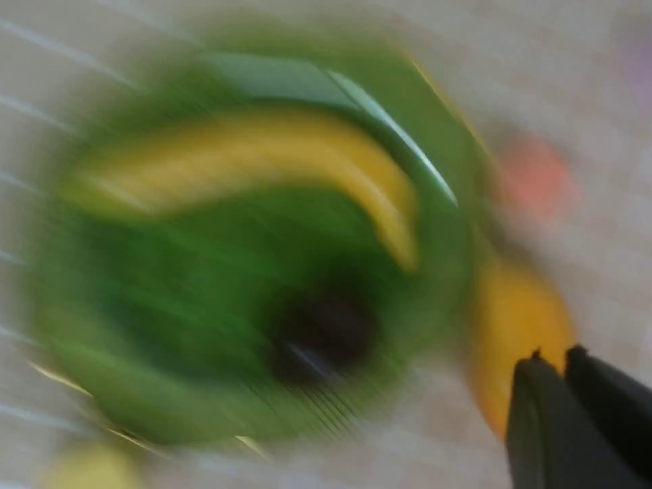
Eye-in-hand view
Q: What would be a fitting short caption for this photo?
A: Blurry view of fruit and dishware
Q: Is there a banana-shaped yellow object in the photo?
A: Yes, there is a curved yellow object that looks like a banana.
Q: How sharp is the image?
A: Very blurry, with motion blur
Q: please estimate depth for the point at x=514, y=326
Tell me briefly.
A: 0.346m, roughly.
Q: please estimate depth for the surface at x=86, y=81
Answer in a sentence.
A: The depth is 0.367m.
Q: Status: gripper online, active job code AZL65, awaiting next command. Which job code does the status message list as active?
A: AZL65
